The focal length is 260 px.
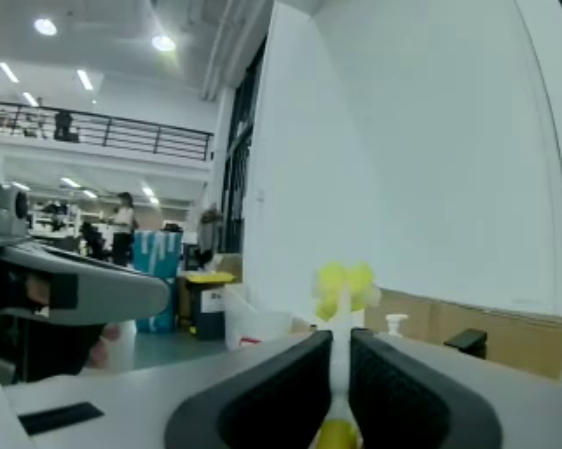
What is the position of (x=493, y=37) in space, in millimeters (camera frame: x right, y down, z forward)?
(519, -481, 432)

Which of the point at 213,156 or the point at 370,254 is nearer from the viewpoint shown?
the point at 370,254

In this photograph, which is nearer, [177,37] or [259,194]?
[259,194]

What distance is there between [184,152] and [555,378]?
678.1 cm

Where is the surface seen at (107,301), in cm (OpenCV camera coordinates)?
(-9.8, 4.3, 14.1)

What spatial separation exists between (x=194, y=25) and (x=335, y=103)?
16.661 feet

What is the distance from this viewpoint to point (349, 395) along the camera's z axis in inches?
3.97

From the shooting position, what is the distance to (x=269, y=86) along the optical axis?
2342 mm

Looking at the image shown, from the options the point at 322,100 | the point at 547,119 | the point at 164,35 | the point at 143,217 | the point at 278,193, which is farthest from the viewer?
the point at 143,217

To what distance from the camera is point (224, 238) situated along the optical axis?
190.49 inches

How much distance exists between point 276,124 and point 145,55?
17.240 ft

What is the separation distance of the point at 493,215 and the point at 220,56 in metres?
6.205

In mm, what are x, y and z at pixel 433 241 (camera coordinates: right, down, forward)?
(396, 53, 615)

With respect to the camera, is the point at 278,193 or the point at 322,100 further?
the point at 278,193

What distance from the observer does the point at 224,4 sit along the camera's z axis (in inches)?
154.98

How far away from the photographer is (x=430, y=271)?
0.618 metres

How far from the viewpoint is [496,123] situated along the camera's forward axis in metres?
0.449

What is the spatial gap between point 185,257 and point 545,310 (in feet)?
17.899

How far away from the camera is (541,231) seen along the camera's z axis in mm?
356

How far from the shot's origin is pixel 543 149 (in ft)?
1.146

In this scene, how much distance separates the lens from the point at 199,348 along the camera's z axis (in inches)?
78.77

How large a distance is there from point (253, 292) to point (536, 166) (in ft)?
6.425

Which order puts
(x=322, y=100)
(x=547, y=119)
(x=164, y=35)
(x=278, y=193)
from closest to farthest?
(x=547, y=119)
(x=322, y=100)
(x=278, y=193)
(x=164, y=35)
